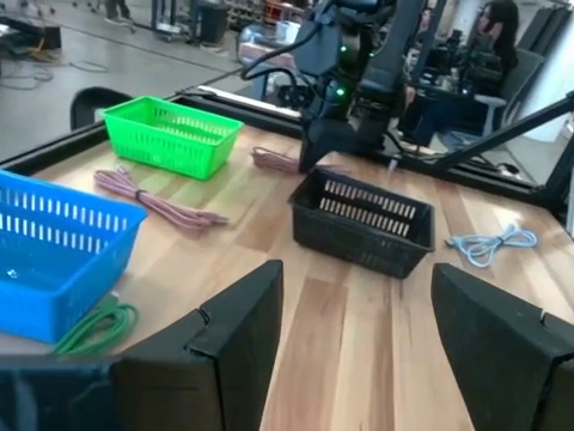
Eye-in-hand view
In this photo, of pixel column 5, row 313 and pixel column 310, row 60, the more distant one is pixel column 310, row 60.
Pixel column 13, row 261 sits 34.2 cm from the camera.
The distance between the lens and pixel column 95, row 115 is 62.1 cm.
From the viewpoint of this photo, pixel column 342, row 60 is 46.7 cm away.
